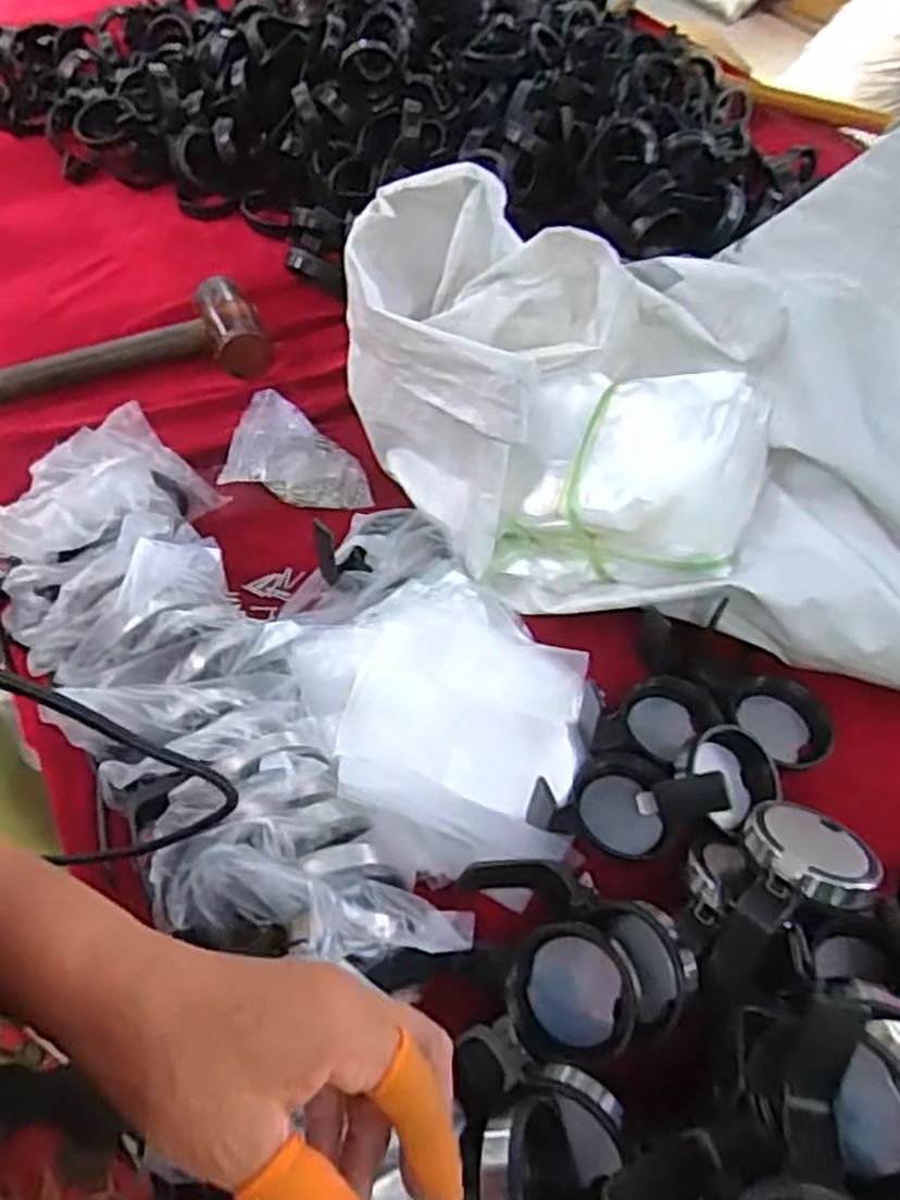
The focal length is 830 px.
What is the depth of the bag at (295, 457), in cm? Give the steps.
Endpoints: (225, 461), (374, 504)
Physical size ≈ 13.6 cm
Apparent size = √((374 − 225)² + (504 − 461)²) = 155 px
Depth = focal length × physical size / apparent size = 830 × 13.6 / 155 = 72.8 cm
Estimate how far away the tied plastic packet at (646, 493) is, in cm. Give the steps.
Endpoints: (503, 526), (746, 524)
Physical size ≈ 18.3 cm
Apparent size = √((746 − 503)² + (526 − 524)²) = 243 px
Depth = focal length × physical size / apparent size = 830 × 18.3 / 243 = 62.5 cm
